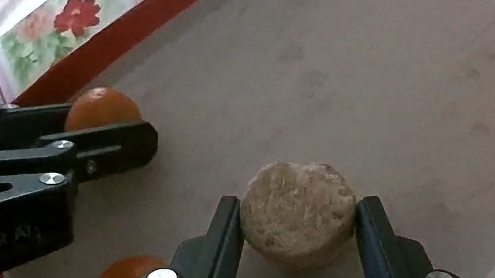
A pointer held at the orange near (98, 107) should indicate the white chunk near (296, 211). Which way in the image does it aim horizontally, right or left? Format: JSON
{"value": "right"}
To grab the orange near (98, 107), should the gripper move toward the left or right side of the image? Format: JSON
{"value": "left"}
